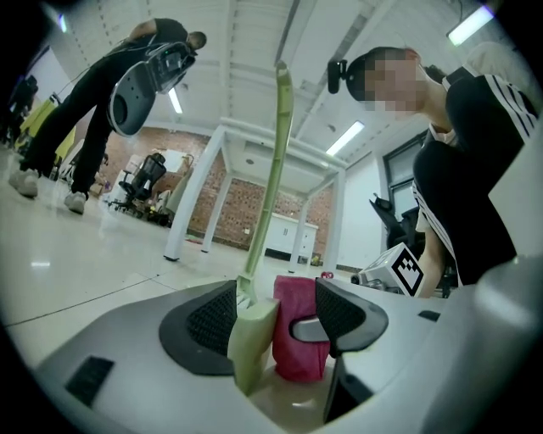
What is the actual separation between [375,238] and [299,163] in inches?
87.52

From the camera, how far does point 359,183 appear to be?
275.3cm

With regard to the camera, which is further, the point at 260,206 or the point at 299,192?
the point at 260,206

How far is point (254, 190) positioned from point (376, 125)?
3096 millimetres

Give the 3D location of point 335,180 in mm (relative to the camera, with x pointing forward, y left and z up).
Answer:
(740, -367, 228)

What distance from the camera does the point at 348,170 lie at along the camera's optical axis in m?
3.261

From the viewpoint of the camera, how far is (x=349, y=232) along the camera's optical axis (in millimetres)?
2715

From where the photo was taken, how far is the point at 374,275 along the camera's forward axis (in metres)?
0.153

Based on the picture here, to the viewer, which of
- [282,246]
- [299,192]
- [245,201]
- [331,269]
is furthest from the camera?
[245,201]

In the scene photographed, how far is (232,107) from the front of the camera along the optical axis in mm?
2378

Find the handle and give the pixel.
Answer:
[273, 169]

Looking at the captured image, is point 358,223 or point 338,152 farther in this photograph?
point 338,152

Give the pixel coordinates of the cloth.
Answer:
[295, 300]

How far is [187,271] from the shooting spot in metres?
0.401

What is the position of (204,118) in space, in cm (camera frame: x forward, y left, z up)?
(267.4, 191.6, 267.6)

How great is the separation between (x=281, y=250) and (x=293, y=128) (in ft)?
9.194

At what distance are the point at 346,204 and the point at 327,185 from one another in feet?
8.468

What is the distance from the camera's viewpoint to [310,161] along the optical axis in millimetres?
700

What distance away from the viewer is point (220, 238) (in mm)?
2508
